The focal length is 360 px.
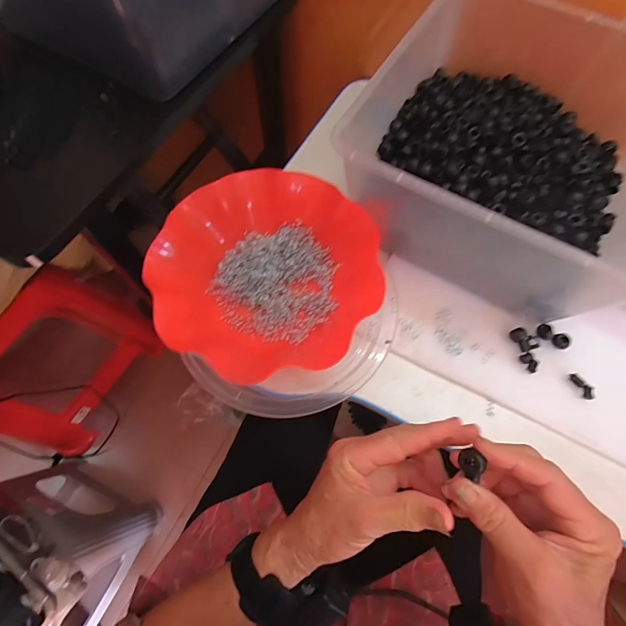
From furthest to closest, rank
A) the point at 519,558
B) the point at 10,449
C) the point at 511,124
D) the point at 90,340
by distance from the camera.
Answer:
the point at 90,340 > the point at 10,449 > the point at 511,124 > the point at 519,558

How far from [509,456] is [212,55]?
493 mm

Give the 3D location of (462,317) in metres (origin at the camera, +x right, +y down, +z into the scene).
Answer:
(0.166, 0.004, 0.400)

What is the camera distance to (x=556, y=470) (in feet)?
0.756

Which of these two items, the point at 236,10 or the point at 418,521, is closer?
the point at 418,521

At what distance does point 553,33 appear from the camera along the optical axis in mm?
400

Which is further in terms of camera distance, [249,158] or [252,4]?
[249,158]

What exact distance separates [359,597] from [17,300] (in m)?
0.689

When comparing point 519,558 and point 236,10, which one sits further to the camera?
point 236,10

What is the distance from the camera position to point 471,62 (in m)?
0.449

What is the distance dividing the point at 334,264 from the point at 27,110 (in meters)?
0.345

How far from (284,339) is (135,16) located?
31.5 cm

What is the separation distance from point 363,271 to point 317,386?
128mm

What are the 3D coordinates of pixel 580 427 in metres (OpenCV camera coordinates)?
(0.268, 0.115, 0.361)

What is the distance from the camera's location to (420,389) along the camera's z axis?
38.1cm

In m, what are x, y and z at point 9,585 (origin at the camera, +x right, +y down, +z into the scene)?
(-0.422, 0.379, 0.502)

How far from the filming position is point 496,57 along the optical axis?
43.8cm

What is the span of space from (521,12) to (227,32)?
32.8 centimetres

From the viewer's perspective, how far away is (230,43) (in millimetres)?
426

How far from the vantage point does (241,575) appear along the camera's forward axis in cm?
27.7

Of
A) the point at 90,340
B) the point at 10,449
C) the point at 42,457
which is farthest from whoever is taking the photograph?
the point at 90,340

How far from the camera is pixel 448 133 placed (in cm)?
39.4

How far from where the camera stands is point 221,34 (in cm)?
40.7
